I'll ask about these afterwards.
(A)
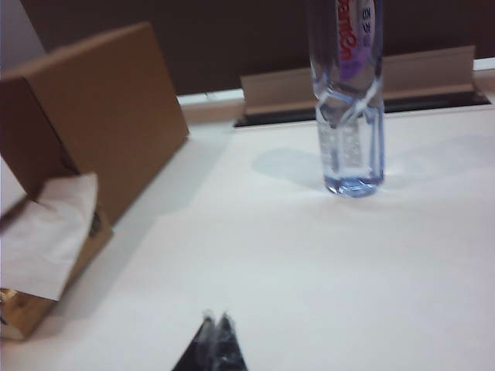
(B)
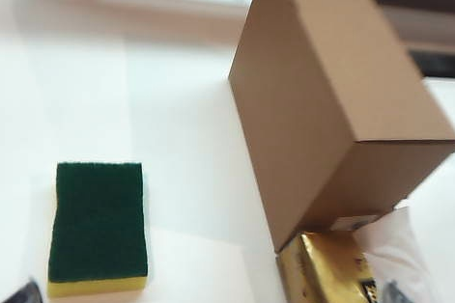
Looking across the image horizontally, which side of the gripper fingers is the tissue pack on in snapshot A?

left

